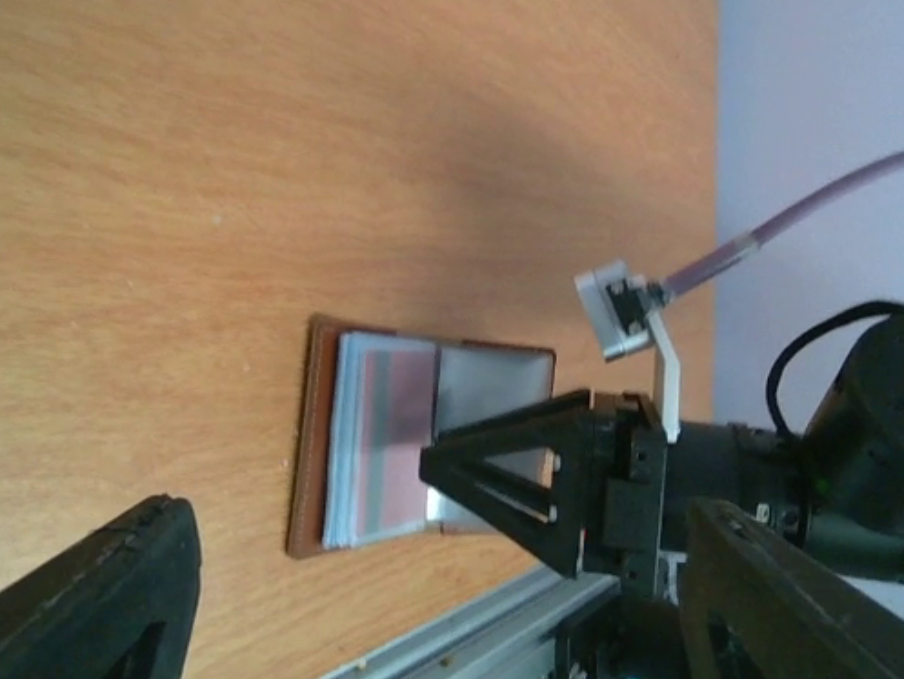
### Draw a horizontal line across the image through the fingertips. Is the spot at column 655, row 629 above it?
No.

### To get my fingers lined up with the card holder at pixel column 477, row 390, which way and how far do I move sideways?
With respect to the gripper tips, the lateral displacement of the card holder is 1.9 cm right.

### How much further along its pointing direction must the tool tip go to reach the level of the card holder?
Moving straight along its axis, the tool tip reaches the level of the card holder after 25.0 cm.

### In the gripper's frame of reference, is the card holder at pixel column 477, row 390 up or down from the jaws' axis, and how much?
The TCP, moving up or down in the gripper's frame to center on the card holder at pixel column 477, row 390, needs to go 14.7 cm down.

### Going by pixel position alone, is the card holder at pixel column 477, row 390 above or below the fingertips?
The card holder at pixel column 477, row 390 appears above the fingertips in the picture.

